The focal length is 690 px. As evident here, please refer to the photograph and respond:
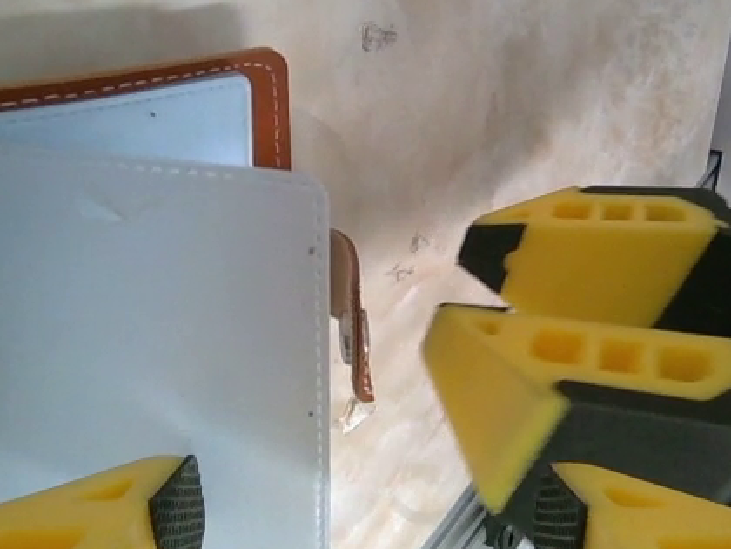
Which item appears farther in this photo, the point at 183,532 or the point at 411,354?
the point at 411,354

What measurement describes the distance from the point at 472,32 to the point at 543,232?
0.07 metres

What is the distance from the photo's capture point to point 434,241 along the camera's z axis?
229mm

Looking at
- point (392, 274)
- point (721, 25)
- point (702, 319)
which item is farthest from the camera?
point (721, 25)

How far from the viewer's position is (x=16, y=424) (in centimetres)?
10.6

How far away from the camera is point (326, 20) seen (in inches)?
6.22

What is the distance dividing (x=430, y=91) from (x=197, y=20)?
89mm

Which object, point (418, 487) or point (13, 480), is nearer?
point (13, 480)

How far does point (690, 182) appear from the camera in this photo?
0.53m

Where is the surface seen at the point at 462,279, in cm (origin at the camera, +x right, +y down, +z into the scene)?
(3.6, 0.2, 25.3)

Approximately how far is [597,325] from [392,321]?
3.59 inches

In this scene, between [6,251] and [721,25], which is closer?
[6,251]

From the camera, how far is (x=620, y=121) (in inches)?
13.83

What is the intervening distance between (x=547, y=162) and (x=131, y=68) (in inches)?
8.11

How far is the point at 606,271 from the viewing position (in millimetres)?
181

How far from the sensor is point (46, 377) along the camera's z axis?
0.332 feet

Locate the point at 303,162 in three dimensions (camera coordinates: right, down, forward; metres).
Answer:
(-0.015, -0.027, 0.166)

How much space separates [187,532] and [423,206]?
144 mm

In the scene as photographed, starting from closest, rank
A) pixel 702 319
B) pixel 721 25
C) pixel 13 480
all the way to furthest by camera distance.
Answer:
pixel 13 480, pixel 702 319, pixel 721 25

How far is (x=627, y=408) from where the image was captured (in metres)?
0.12

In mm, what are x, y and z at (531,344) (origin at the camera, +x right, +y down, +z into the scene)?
(33, 14, 138)

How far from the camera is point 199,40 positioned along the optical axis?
0.13 metres

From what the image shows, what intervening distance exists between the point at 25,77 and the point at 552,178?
23.4cm
